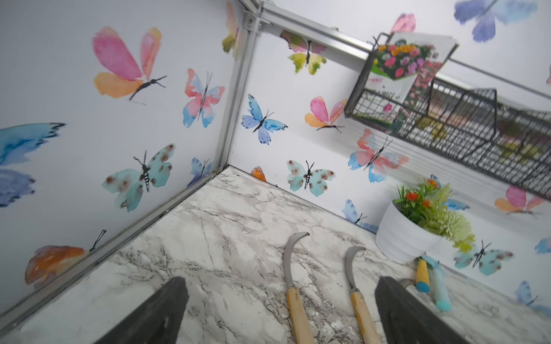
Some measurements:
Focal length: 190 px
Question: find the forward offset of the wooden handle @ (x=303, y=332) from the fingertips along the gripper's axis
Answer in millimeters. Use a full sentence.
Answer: In the pointing direction, the distance still to close between the jaws and the wooden handle @ (x=303, y=332) is 80 millimeters.

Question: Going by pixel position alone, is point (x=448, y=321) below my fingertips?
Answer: Yes.

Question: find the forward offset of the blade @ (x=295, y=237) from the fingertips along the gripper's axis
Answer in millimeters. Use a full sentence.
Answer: In the pointing direction, the distance still to close between the jaws and the blade @ (x=295, y=237) is 267 millimeters.

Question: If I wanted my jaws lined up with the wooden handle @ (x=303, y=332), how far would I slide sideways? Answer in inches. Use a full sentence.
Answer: Lining my fingers up with the wooden handle @ (x=303, y=332) takes a sideways move of 1.3 inches right.

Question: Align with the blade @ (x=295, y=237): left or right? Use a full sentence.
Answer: The lateral correction needed for the blade @ (x=295, y=237) is to the right.

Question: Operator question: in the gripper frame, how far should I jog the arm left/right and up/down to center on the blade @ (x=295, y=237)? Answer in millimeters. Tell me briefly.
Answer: Move 40 millimeters right and 225 millimeters down.

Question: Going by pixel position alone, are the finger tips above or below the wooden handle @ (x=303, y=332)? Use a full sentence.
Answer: The finger tips appear above the wooden handle @ (x=303, y=332) in the image.

